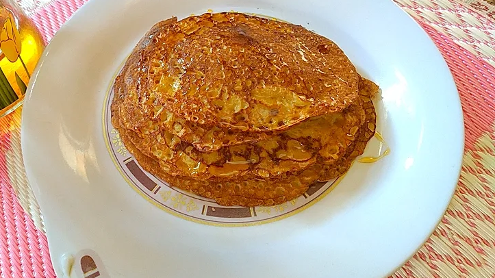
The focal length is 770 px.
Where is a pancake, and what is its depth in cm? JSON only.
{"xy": [242, 107], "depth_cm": 41.5}
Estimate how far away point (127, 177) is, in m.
0.441
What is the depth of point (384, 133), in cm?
44.0
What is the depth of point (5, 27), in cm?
46.9
